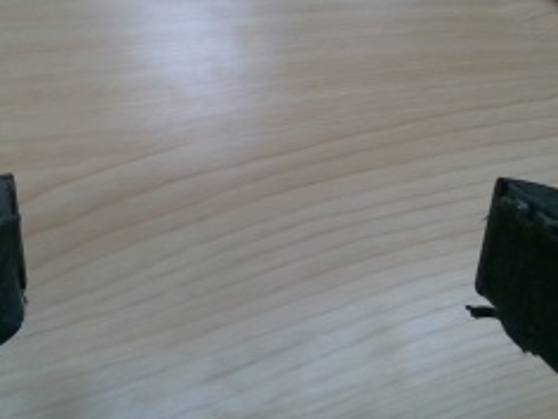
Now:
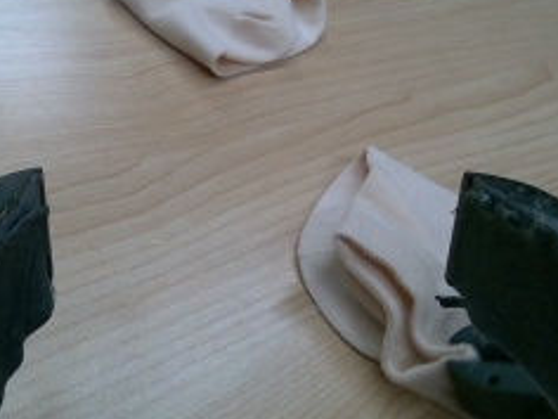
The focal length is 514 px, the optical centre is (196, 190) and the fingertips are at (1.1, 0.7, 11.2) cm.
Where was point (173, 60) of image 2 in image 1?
out of view
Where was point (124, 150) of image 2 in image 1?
[547, 79]
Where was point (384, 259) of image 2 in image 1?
out of view
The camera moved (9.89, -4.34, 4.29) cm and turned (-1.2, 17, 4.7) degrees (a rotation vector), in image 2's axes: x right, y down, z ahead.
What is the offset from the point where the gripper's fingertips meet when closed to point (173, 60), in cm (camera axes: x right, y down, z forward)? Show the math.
Match in image 1: out of view, so can't triangulate
Depth by eye: about 23.9 cm
Right of the camera = (x - centre x) * depth / focal length = (173 - 196) * 23.9 / 514 = -1.1 cm
Down from the camera = (y - centre y) * depth / focal length = (60 - 190) * 23.9 / 514 = -6.0 cm
From the fingertips = (right, down, depth) - fingertips = (-1.1, -6.0, 23.9) - (1.1, 0.7, 11.2) = (-2.2, -6.7, 12.7) cm
Would the fingertips close on that exact spot? no
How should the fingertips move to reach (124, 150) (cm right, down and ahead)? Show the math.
Match in image 1: (547, 79)
Lens distortion: small
Without the rotation = (547, 79) rotated by (1.2, -17, -4.7) degrees = (349, 64)
Parallax in x = 349 - 124 = 225 px
Pixels from centre = 349 - 196 = 153 px
Depth = (focal length * move right - pixels from centre * move ahead) / parallax = (514 * 9.89 - 153 * 4.29) / 225 = (5083.46 - 656.37) / 225 = 4427.09 / 225 = 19.7 cm
Right of the camera = (x - centre x) * depth / focal length = (124 - 196) * 19.7 / 514 = -2.8 cm
Down from the camera = (y - centre y) * depth / focal length = (150 - 190) * 19.7 / 514 = -1.5 cm
From the fingertips = (right, down, depth) - fingertips = (-2.8, -1.5, 19.7) - (1.1, 0.7, 11.2) = (-3.9, -2.2, 8.5) cm
Would the fingertips close on that exact spot? no
